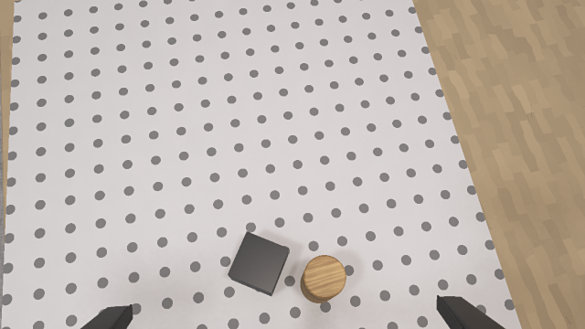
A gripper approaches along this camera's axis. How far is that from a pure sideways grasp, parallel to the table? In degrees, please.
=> 69
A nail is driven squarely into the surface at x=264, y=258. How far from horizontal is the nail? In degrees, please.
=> 90
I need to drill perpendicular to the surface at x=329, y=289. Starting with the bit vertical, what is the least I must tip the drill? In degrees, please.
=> 0
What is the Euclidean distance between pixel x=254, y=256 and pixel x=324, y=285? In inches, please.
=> 2.3
